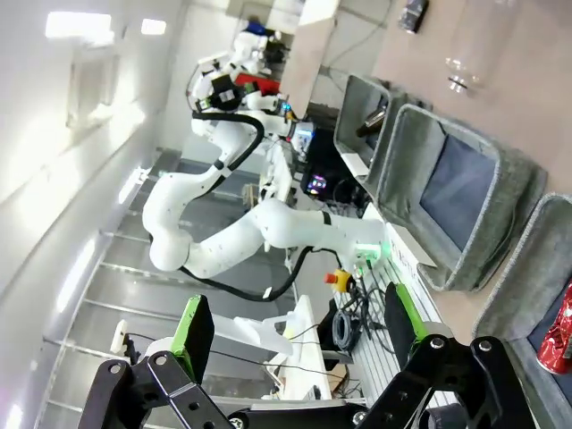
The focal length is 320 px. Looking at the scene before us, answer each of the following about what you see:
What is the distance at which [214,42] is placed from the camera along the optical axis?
491.2 cm

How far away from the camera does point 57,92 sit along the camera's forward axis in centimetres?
201.1

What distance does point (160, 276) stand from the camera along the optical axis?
3688mm

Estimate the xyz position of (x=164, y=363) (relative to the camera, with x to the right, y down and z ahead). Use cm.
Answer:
(-3.9, 4.6, 9.4)

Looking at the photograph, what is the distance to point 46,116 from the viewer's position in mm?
1948

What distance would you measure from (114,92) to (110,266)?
203.0 cm

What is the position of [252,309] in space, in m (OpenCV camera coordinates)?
(-0.393, 1.046, 3.775)

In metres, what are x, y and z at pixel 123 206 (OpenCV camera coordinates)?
(-2.325, -0.207, 4.316)

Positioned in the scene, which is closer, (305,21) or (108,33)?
(305,21)

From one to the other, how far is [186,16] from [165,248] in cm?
534.4

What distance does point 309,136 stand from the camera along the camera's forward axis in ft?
6.517

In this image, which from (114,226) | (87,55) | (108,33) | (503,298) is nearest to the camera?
(503,298)

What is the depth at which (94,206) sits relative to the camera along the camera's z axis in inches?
131.55

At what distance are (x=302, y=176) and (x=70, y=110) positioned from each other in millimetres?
2132

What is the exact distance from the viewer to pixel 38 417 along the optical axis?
181.2 centimetres

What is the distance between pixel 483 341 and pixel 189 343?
0.349 ft

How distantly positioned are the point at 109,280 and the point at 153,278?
1.756ft

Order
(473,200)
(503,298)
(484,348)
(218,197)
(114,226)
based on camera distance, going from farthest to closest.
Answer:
(218,197) → (114,226) → (473,200) → (503,298) → (484,348)

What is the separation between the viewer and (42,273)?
2.270 meters

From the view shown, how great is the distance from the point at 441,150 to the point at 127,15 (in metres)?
3.682

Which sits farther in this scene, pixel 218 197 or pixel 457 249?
pixel 218 197

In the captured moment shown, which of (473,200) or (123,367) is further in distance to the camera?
(473,200)

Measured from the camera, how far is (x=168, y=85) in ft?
17.141
